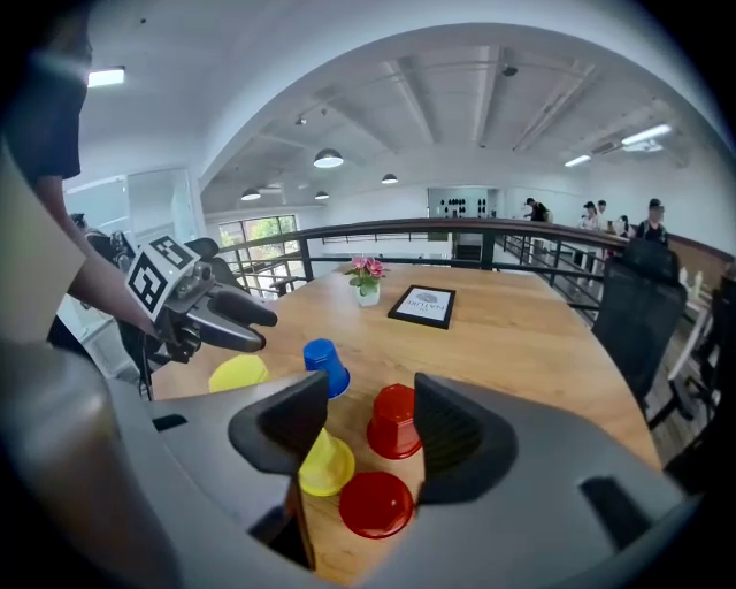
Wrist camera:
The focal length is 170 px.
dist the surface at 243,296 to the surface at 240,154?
17.4 ft
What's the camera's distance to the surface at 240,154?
9.9 ft
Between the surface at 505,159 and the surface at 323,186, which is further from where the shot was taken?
the surface at 323,186
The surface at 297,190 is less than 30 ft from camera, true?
yep
